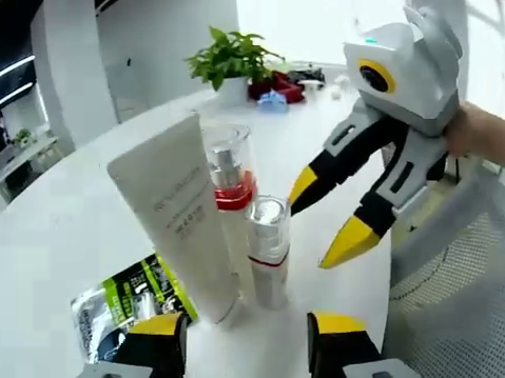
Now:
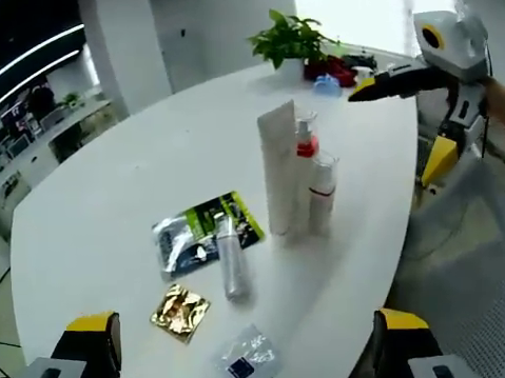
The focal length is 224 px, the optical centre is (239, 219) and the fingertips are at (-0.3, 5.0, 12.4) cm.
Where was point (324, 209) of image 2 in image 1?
[274, 281]
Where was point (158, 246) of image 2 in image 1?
[78, 330]
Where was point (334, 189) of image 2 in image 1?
[286, 254]
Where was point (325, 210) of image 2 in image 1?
[276, 282]
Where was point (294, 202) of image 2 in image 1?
[228, 276]
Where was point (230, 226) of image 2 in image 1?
[149, 308]
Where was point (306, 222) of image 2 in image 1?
[253, 295]
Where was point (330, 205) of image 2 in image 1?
[283, 276]
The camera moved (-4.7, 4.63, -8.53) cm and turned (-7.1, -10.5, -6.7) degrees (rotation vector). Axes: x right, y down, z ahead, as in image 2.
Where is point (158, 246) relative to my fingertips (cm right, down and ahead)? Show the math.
Match in image 1: (78, 330)
Lens distortion: too large to triangulate
Depth by eye ~ 33.6 cm
Right of the camera ~ -12.8 cm
Down from the camera ~ 4.3 cm
Offset = (right, down, depth) - fingertips = (-12.8, 4.3, 33.6) - (-0.3, 5.0, 12.4) = (-12.5, -0.7, 21.2) cm
If I closed now, would that point be between the fingertips? no
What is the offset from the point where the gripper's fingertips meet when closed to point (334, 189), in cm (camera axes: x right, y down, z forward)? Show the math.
Match in image 1: (286, 254)
Lens distortion: too large to triangulate
Depth by eye ~ 24.7 cm
Right of the camera ~ 11.2 cm
Down from the camera ~ -3.6 cm
Offset = (right, down, depth) - fingertips = (11.2, -3.6, 24.7) - (-0.3, 5.0, 12.4) = (11.5, -8.6, 12.3) cm
If I closed now, would that point be between the fingertips? no
